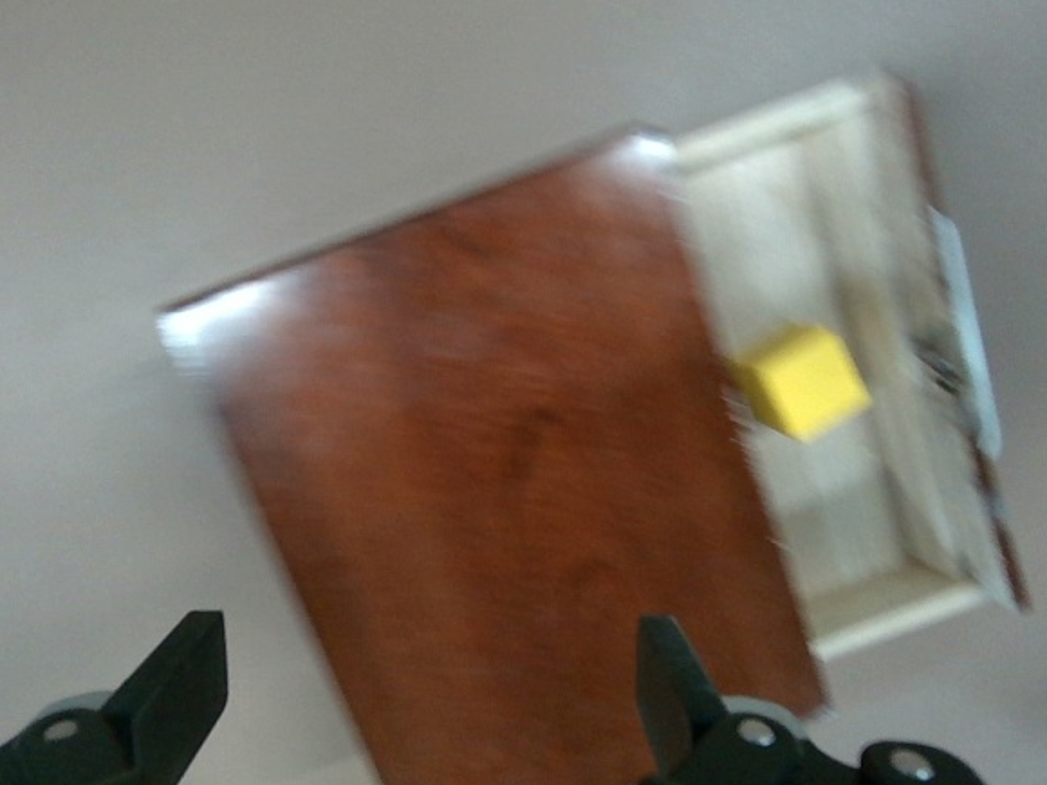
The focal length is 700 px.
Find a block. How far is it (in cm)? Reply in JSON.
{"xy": [804, 383], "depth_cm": 43.2}
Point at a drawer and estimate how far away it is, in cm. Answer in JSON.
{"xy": [831, 271], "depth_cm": 46.1}
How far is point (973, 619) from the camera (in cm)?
63.0
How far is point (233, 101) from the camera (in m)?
0.538
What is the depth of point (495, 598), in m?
0.382
